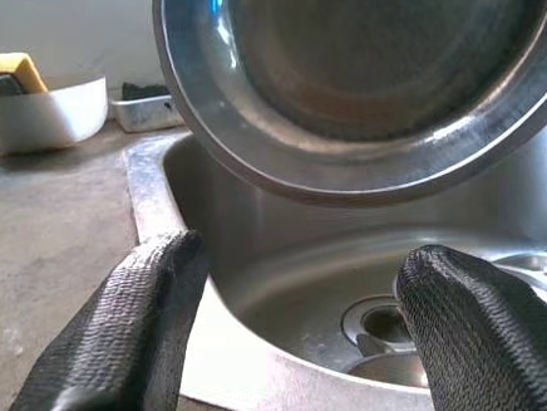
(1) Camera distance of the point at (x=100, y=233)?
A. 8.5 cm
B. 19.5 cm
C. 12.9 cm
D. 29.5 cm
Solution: D
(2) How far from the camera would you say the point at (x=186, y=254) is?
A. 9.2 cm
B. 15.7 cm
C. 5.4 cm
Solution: A
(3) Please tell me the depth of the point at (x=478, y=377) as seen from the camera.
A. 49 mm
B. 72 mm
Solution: B
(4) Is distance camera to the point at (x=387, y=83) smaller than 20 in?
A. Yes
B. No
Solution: A
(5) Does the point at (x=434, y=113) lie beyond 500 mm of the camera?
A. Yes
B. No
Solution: B
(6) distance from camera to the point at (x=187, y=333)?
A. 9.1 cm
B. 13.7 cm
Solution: A
